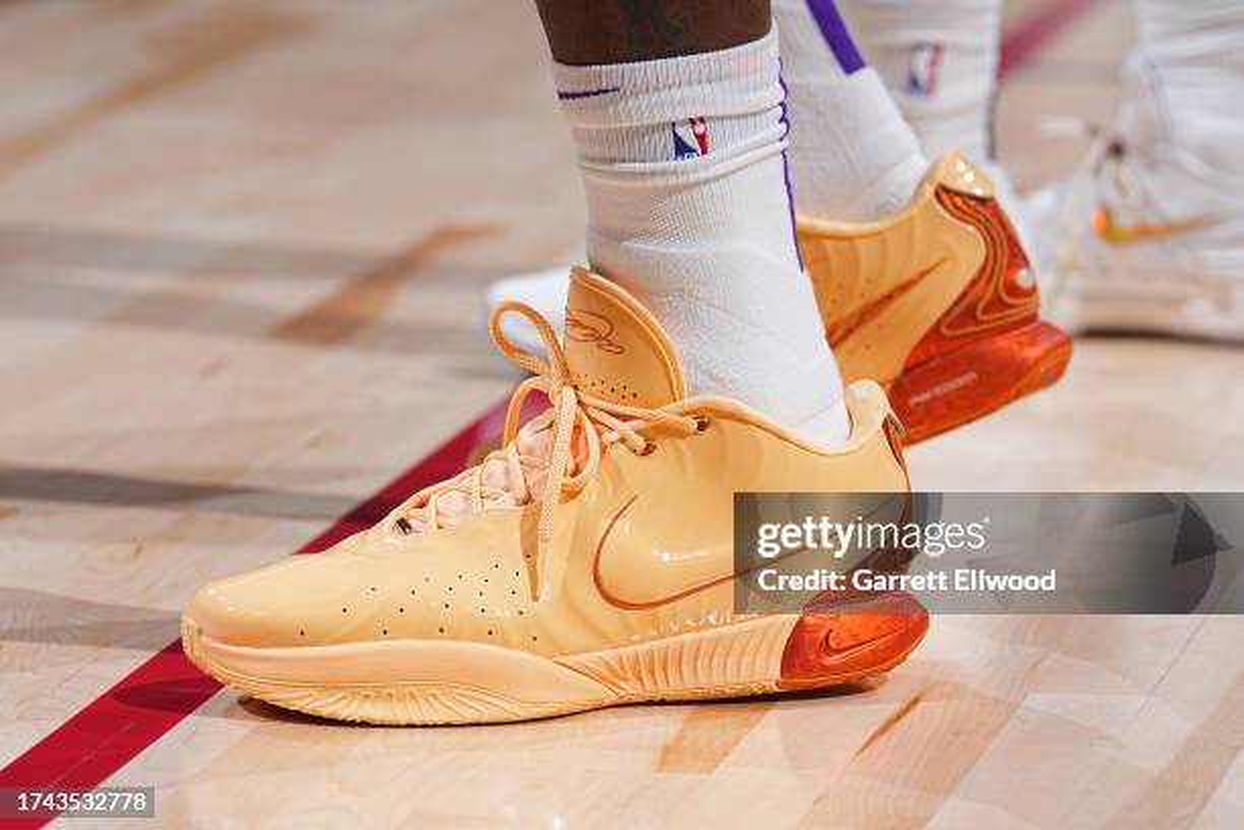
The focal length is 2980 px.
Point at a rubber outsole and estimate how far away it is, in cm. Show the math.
Pixel: (578, 674)
Edges: (200, 668), (925, 631)
Size in the image = sqrt((925 - 200)^2 + (668 - 631)^2) = 726 px
Real size ≈ 32.0 cm
Depth = focal length * real size / size in the image = 2980 * 32.0 / 726 = 131.3 cm
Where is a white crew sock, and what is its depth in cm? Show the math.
Pixel: (708, 224)
Edges: (639, 66), (818, 440)
Size in the image = sqrt((818 - 639)^2 + (440 - 66)^2) = 415 px
Real size ≈ 18.1 cm
Depth = focal length * real size / size in the image = 2980 * 18.1 / 415 = 130.0 cm
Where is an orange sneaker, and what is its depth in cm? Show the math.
Pixel: (568, 558)
Edges: (190, 656), (903, 472)
Size in the image = sqrt((903 - 190)^2 + (656 - 472)^2) = 736 px
Real size ≈ 32.3 cm
Depth = focal length * real size / size in the image = 2980 * 32.3 / 736 = 130.8 cm
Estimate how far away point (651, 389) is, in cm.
130.9
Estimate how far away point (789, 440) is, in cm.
130.6
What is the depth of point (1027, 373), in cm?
149.0
